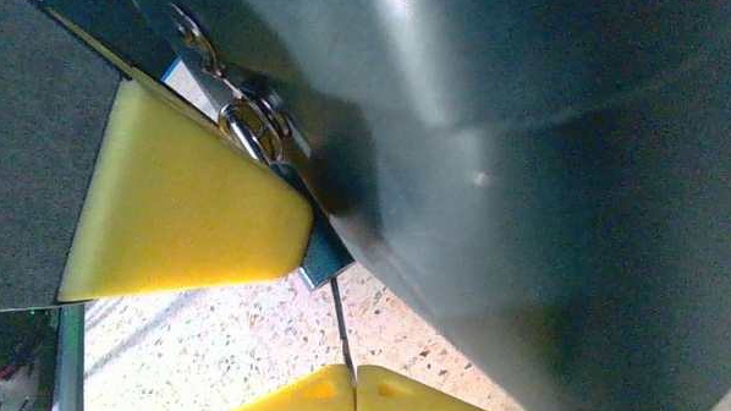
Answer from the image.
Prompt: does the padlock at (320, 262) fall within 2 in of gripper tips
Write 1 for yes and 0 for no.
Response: 1

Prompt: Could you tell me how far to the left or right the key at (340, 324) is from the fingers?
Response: Should be 0.2 in left.

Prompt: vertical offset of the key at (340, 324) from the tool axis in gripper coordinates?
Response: You'd move 1.6 in down.

